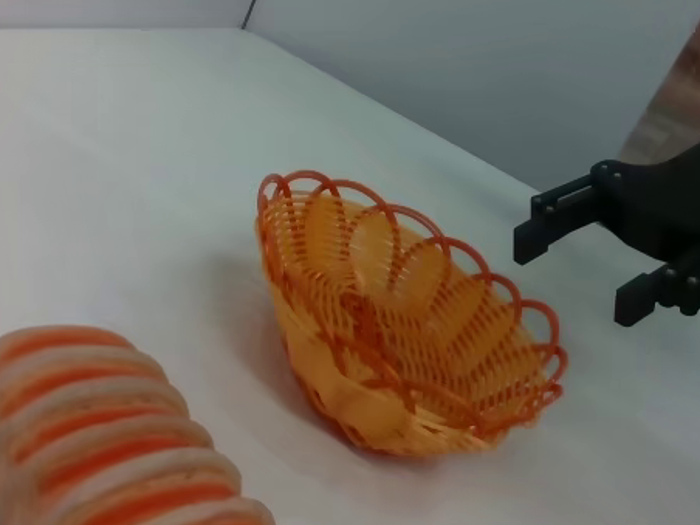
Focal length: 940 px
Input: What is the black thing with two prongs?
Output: A robot gripper
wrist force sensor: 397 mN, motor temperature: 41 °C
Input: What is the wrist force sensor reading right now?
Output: 397 mN
Input: Estimate how far from the lens the point at (561, 304) is. In cm, please.
Output: 64.3
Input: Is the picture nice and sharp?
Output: No, it looks rather soft and a bit blurry.
Input: If I'm looking through this camera, how far away is the point at (124, 496)? In cm, please.
Output: 24.5
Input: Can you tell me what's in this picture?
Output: A woven orange-yellow basket with a looped rim sits on a pale surface, with a ridged orange and whitish object in the near corner and a black gripper off to the side.
